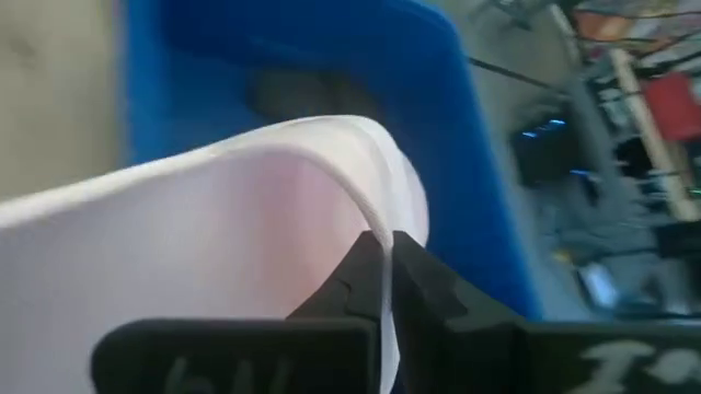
What distance is pixel (x=609, y=180) from the camera at? No need to be exact.
=> 2.6 m.
Tell me the distance from the viewpoint to pixel (x=670, y=167). No need to be exact.
=> 2.2 m.
Along the optical axis, what's the offset from pixel (x=412, y=154) to pixel (x=515, y=123)? No need to be exact.
=> 2.4 m.
Which sits further from the lens, pixel (x=573, y=170) or pixel (x=197, y=284)?
=> Pixel (x=573, y=170).
Tell me the distance from the viewpoint to pixel (x=699, y=274). No need to be exact.
=> 2.5 m.
What is the direct line distance between pixel (x=573, y=170) and pixel (x=670, y=167)? No need to be exact.
=> 0.5 m.
